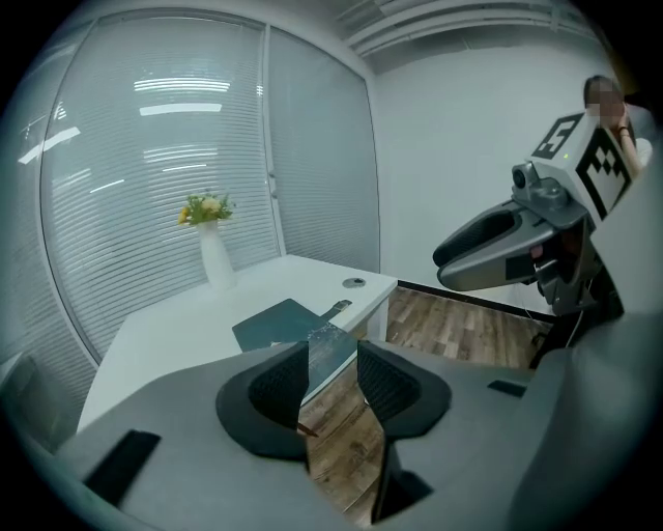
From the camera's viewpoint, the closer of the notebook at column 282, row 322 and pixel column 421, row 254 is the notebook at column 282, row 322.
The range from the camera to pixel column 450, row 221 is 46.2in.
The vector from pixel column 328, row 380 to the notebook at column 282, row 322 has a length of 5.6in.
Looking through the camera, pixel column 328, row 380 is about 6.5in away.
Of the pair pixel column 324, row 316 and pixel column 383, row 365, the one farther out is pixel column 324, row 316.
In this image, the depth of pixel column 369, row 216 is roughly 53.8in.
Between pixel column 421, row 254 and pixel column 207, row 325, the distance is 64.5in.
